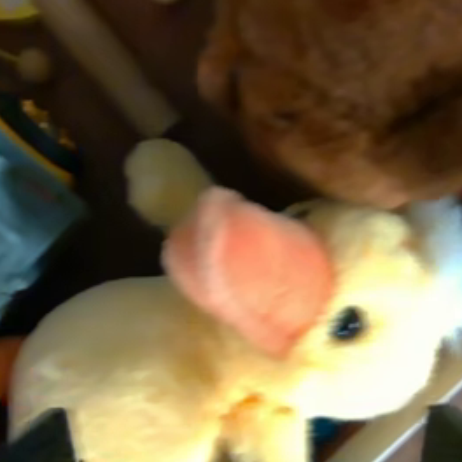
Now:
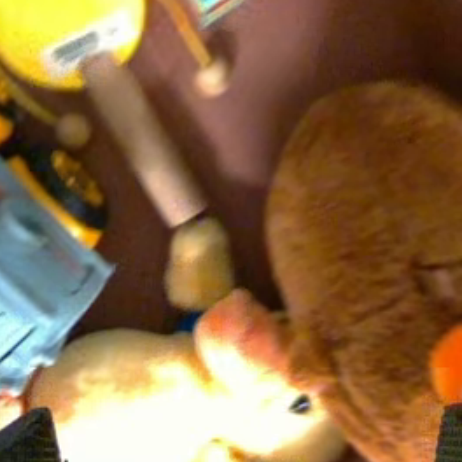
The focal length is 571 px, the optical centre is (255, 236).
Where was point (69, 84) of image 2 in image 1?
[21, 15]
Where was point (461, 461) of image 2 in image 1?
on the gripper
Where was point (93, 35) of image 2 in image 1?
out of view
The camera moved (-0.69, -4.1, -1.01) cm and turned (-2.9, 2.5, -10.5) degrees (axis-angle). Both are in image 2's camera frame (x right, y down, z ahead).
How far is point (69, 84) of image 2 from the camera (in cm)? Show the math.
Same point in image 1: (21, 15)
Lens distortion: small
Without the rotation = (21, 15) rotated by (2.9, -2.5, 10.5) degrees = (35, -66)
Disparity in y = -66 - 84 = -150 px
Pixels from centre = -66 - 236 = -302 px
Depth = (focal length * move down - pixels from centre * move ahead) / disparity = (571 * (-4.1) - (-302) * (-1.01)) / (-150) = (-2341.1 - 305.02) / (-150) = -2646.12 / (-150) = 17.6 cm
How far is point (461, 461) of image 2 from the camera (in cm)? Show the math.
Same point in image 1: it moves with the camera, so can't triangulate
Estimated depth ≈ 8.6 cm
